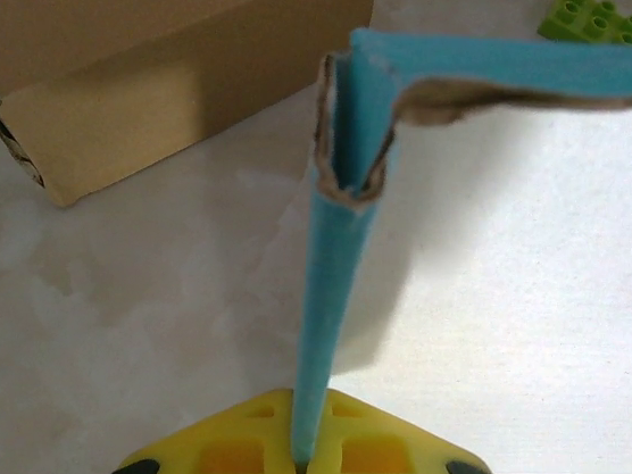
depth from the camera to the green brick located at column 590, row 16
about 9.5 in
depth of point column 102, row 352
about 5.6 in
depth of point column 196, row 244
about 6.4 in
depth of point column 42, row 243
about 6.0 in
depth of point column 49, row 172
about 5.6 in
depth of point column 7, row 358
about 5.4 in
